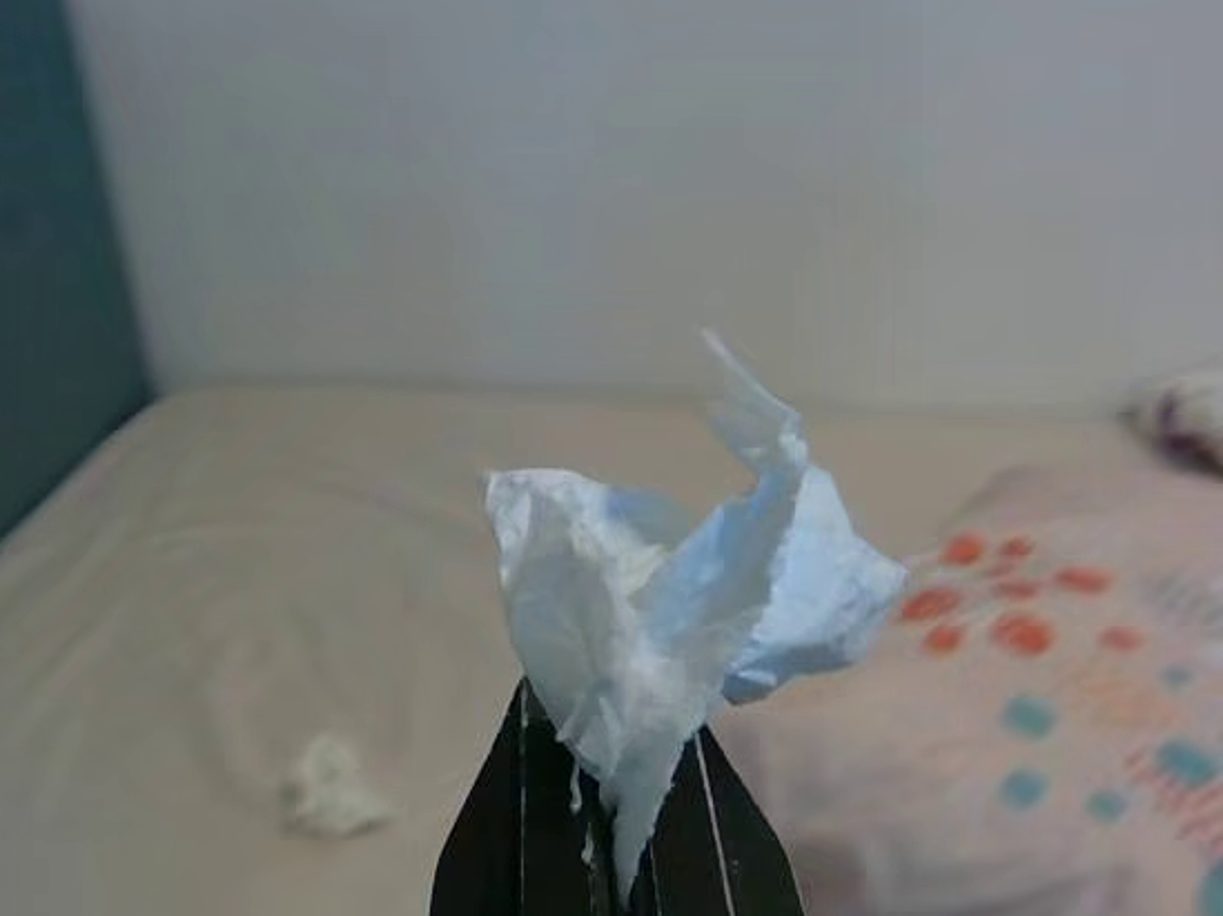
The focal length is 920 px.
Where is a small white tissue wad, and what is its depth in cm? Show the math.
Position in the image: (651, 614)
Endpoints: (539, 699), (837, 496)
Apparent span = √((837 − 539)² + (699 − 496)²) = 361 px
Real span ≈ 3.5 cm
Distance from the camera = focal length × real span / apparent span = 920 × 3.5 / 361 = 8.9 cm
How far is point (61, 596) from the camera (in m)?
0.786
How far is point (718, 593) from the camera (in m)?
0.081
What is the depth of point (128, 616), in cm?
76.9
